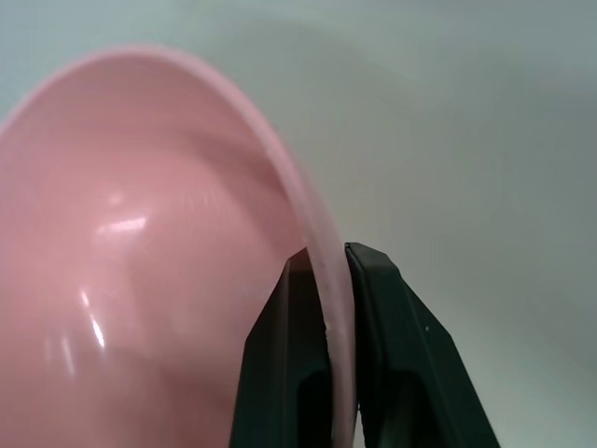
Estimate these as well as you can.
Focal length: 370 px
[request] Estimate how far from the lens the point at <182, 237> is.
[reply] It's about 136 millimetres away.
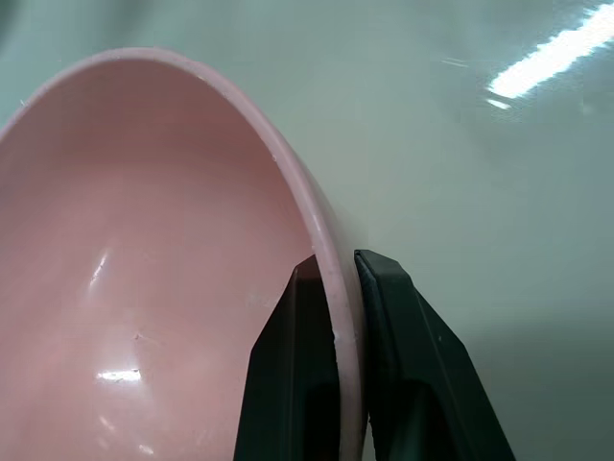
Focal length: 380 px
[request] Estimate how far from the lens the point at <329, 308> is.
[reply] It's about 66 millimetres away.
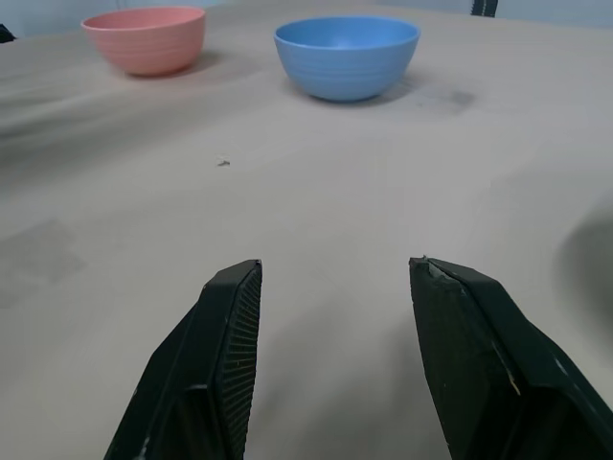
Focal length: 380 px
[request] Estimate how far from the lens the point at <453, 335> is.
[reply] It's about 72 millimetres away.
